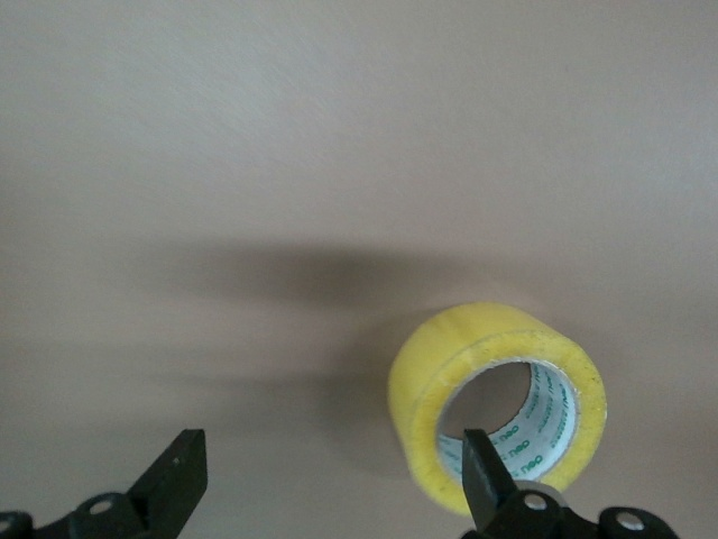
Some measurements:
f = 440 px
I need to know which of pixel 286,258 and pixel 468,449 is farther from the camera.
Pixel 286,258.
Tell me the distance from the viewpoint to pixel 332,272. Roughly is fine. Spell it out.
Two hundred forty-one millimetres.
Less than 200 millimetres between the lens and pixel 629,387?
No.
